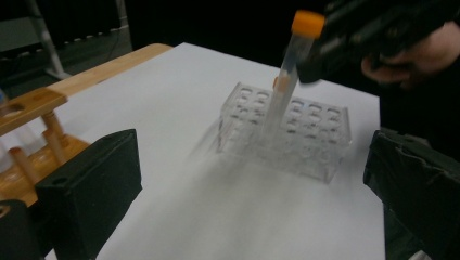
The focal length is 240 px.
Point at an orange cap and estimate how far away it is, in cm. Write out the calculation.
Position in the image: (308, 20)
Opposite edges: (294, 20), (322, 28)
Span in the image = sqrt((322 - 294)**2 + (28 - 20)**2) = 29 px
Actual span ~ 2.0 cm
Distance = focal length * actual span / span in the image = 240 * 2.0 / 29 = 16.6 cm
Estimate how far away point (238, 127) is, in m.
0.295
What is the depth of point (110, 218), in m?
0.071
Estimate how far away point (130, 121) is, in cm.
36.6
